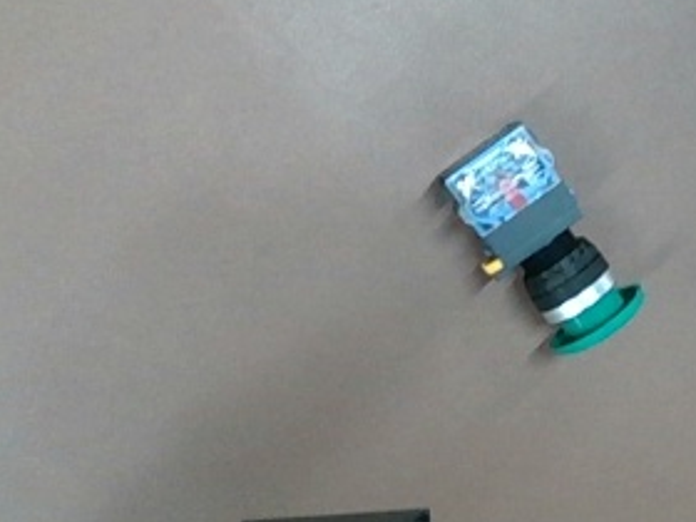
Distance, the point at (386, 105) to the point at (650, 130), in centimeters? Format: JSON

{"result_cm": 9.5}

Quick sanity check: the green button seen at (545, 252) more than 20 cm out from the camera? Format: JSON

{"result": true}

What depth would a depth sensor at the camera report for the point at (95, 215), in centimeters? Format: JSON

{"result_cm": 34.9}

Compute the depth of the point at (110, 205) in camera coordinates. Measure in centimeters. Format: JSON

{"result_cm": 34.9}

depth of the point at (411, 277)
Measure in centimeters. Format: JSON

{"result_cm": 35.1}

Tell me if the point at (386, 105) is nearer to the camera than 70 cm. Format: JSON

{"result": true}

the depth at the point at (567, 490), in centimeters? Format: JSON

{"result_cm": 36.3}

